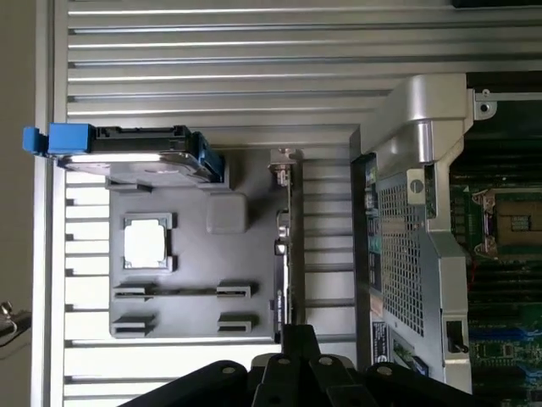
Relative to the camera, the point at (242, 211) sits at a depth of 233 millimeters.
Comparing the point at (97, 130) with the point at (148, 270), the object at greater depth is the point at (148, 270).
The point at (289, 97) has a depth from the camera of 387 millimeters.
In this photo, of the point at (109, 59) and the point at (211, 173), the one closer to the camera is the point at (211, 173).
